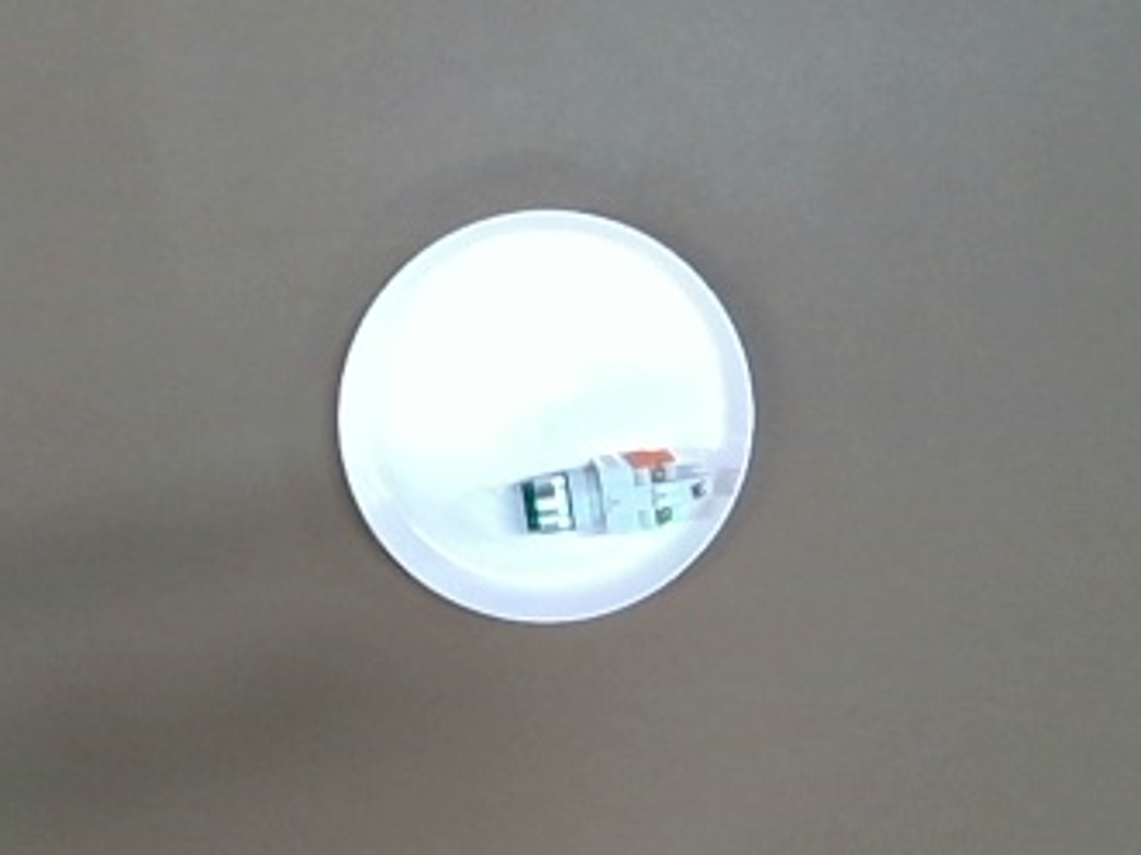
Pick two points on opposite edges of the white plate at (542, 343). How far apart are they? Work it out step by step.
Physical size ≈ 18.5 cm
Opposite edges: (479, 611), (609, 222)
Apparent size = sqrt((609 - 479)^2 + (611 - 222)^2) = 410 px
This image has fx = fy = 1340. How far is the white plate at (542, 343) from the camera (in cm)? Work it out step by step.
Depth = focal length * physical size / apparent size = 1340 * 18.5 / 410 = 60.5 cm
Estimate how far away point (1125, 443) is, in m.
0.61
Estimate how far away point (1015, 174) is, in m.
0.59
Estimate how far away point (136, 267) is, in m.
0.61
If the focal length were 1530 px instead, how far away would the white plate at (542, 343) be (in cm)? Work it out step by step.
Depth = focal length * physical size / apparent size = 1530 * 18.5 / 410 = 69.0 cm
